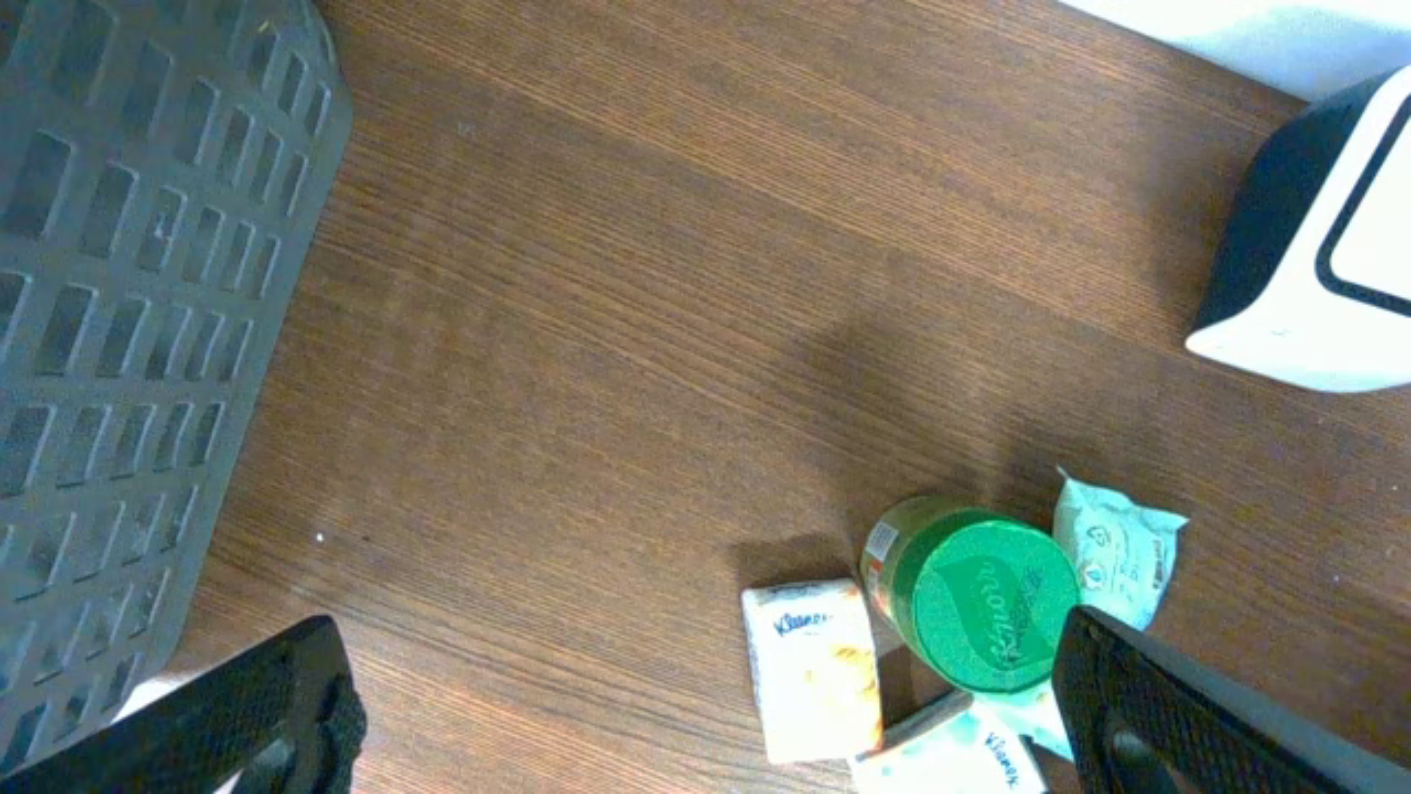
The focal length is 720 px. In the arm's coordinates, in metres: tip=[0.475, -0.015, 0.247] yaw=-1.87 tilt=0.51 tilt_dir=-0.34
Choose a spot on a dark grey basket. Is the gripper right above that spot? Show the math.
Dark grey basket: at (179, 109)
Where the gripper would land: (691, 498)
Error right in the picture ≈ -0.165 m
Error up in the picture ≈ 0.132 m
Picture right, in the arm's axes = (cos(yaw), sin(yaw)) = (cos(-1.87), sin(-1.87)) = (-0.295, -0.956)
Picture up, in the arm's axes = (-sin(yaw), cos(yaw)) = (0.956, -0.295)
Move = error right × picture right + error up × picture up = -0.165 × (-0.295, -0.956) + 0.132 × (0.956, -0.295) = (0.175, 0.119) m
Goal = tip + move = (0.475, -0.015) + (0.175, 0.119) = (0.650, 0.104) m
Distance to move = √(0.175² + 0.119²) = 0.212 m
Lined up (within 0.02 m)? 0.212 ≥ 0.02, so no
